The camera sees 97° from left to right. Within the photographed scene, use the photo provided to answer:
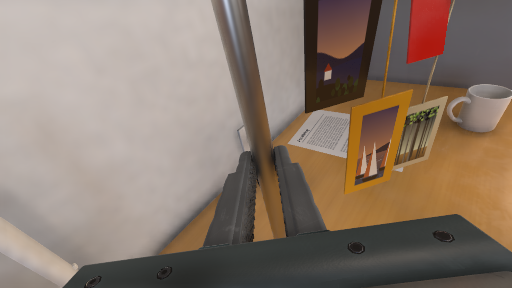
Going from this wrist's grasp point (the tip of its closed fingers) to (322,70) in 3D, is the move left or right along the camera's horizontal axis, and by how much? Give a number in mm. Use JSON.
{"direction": "right", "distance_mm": 38}

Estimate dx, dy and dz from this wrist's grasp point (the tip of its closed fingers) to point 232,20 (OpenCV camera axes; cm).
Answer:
(-2.1, -8.2, -8.6)

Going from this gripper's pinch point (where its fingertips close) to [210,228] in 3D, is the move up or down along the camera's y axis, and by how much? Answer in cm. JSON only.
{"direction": "down", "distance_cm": 2.4}

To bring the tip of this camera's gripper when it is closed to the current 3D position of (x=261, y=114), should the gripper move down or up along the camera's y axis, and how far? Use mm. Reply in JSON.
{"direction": "up", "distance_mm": 36}

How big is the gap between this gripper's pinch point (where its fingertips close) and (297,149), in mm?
456

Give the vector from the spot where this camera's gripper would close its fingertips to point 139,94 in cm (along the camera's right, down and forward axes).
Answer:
(-19.8, -9.6, 16.1)

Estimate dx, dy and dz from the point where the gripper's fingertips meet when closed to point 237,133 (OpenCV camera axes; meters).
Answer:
(-0.056, -0.042, 0.373)

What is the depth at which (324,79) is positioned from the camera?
6.35 inches

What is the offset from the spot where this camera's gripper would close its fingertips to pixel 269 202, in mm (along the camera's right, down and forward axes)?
(5, 41, 9)

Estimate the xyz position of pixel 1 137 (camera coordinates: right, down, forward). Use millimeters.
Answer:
(-295, -8, 262)

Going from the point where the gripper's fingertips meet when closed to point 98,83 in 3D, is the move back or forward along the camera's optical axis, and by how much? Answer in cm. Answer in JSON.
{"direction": "forward", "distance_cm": 11.3}

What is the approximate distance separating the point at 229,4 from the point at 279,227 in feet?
0.681

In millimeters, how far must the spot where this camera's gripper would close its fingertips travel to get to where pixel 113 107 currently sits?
273

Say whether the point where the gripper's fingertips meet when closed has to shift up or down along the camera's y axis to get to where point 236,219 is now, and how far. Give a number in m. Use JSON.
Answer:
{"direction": "down", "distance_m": 0.021}

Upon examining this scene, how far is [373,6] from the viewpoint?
136mm

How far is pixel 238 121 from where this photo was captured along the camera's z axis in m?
0.572

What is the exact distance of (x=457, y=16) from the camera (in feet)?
2.148

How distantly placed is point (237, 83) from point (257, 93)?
0.015 metres

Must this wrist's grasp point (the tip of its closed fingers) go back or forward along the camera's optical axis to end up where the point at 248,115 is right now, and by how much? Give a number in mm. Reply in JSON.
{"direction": "back", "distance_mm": 49}
